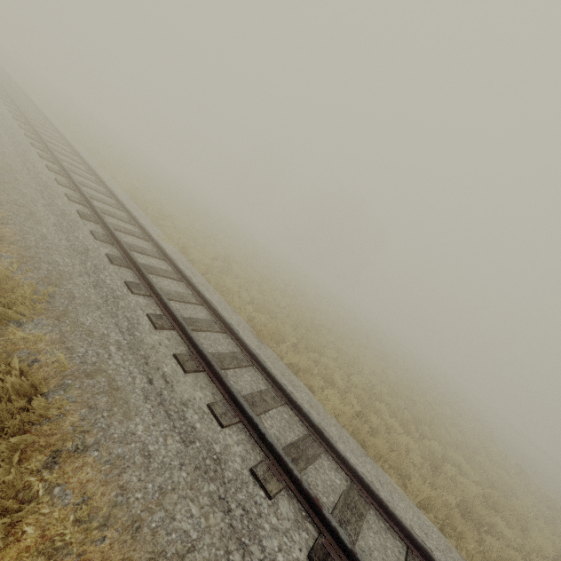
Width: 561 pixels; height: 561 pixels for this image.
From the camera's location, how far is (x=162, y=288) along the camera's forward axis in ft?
21.9

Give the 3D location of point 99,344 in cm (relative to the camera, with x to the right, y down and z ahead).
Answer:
(-267, 95, 419)

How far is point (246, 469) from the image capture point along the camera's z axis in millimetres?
3743

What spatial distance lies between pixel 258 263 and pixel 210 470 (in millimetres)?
18759

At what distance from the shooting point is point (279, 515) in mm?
3460

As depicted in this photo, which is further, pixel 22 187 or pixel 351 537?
pixel 22 187

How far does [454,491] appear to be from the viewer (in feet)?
27.5

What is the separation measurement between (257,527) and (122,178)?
712 inches

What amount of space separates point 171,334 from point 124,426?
2.14m

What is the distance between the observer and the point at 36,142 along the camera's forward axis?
35.0 feet

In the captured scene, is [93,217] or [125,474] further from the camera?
[93,217]

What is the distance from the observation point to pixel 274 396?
5671 millimetres

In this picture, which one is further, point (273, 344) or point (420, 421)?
point (420, 421)

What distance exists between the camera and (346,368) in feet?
39.2

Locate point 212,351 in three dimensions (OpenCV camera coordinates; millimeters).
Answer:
(-1370, 1443, 5735)

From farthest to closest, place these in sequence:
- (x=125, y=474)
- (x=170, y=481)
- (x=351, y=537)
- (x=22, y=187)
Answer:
1. (x=22, y=187)
2. (x=351, y=537)
3. (x=170, y=481)
4. (x=125, y=474)

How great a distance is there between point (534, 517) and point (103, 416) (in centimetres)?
1639

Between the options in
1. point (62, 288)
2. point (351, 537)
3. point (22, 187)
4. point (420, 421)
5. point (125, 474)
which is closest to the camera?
point (125, 474)

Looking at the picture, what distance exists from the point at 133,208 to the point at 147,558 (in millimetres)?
12160

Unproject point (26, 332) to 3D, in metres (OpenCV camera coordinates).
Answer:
(-3.19, 0.65, 3.56)

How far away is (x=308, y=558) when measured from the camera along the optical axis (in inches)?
127
